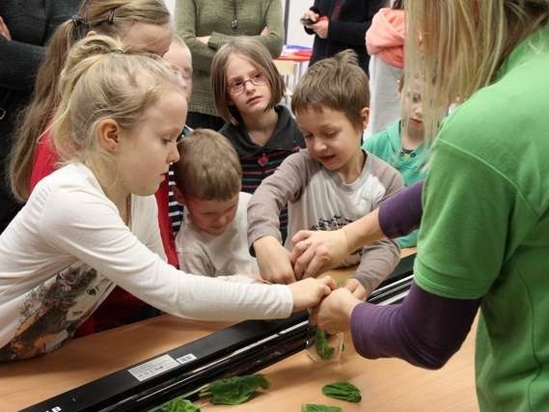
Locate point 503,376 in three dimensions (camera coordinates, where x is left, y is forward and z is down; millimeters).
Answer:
(-297, 844, 222)

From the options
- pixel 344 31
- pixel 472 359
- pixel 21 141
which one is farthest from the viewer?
pixel 344 31

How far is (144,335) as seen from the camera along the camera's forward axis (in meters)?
1.41

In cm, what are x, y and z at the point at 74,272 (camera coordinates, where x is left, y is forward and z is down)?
(39, 128, 13)

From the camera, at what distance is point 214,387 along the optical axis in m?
1.20

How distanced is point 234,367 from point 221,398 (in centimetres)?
9

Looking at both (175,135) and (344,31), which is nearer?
(175,135)

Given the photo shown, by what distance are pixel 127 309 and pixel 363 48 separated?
251 centimetres

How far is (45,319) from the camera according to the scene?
4.19 feet

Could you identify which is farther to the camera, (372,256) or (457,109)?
(372,256)

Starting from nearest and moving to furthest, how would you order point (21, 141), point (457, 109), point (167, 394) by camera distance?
point (457, 109) < point (167, 394) < point (21, 141)

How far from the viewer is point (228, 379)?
1.23 meters

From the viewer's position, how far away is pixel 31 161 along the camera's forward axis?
5.45 ft

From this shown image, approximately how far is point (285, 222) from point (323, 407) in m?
0.95

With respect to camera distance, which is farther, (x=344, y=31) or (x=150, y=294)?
(x=344, y=31)

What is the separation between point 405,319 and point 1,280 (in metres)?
0.78

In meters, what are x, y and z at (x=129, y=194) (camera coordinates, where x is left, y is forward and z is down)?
(0.31, 1.39, -0.02)

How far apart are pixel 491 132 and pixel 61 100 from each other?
105cm

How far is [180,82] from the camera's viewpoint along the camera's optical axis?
4.62ft

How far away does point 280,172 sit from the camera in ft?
5.82

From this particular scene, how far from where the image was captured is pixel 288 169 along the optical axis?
1.76 m

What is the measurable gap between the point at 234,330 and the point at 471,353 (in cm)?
52

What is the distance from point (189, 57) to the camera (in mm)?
2070
